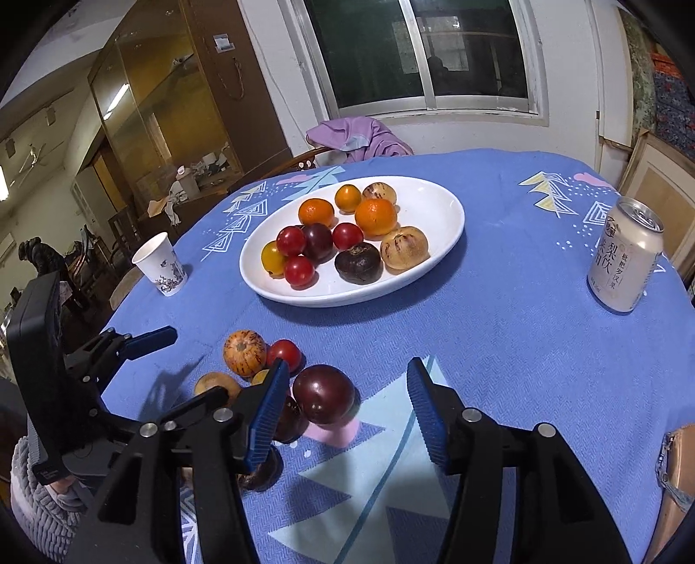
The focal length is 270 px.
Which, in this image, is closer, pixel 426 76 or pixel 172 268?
pixel 172 268

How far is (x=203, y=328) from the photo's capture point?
27.7 cm

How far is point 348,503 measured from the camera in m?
0.127

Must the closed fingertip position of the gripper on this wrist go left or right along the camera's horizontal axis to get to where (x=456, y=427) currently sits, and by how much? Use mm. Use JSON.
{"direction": "right", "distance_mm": 33}

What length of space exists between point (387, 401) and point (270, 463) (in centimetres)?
9.1

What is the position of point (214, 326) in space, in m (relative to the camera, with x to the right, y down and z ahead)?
(-0.152, 0.034, 0.274)

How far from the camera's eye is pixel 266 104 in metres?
1.105

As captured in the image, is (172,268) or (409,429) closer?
(409,429)

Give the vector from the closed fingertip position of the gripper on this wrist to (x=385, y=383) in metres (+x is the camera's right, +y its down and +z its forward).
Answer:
(0.024, 0.026, 0.053)

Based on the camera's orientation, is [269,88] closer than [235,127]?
No

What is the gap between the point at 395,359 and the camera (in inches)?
7.64

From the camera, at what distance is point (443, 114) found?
1024mm

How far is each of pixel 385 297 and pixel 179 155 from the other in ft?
6.131

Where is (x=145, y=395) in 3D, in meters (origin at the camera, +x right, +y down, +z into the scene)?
(-0.232, 0.114, 0.223)

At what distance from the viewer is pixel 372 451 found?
5.86 inches

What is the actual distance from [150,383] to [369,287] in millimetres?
271

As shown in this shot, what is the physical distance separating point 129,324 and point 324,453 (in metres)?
0.391

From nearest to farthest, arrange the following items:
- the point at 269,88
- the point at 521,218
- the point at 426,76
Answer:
the point at 521,218 < the point at 426,76 < the point at 269,88

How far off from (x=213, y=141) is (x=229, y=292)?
1.452 m

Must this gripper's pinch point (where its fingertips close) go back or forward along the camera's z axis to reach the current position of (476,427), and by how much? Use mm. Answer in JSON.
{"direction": "back", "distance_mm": 60}

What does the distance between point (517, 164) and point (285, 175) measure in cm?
51.5

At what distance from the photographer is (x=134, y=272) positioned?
1.437 meters

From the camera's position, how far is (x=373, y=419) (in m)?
0.165

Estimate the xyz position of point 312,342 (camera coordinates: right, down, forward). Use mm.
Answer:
(-31, 40, 226)

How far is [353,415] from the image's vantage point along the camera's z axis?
170mm

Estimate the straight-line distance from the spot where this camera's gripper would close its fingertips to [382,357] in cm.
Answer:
7.3

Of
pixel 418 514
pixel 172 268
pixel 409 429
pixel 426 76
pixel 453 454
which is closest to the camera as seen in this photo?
pixel 453 454
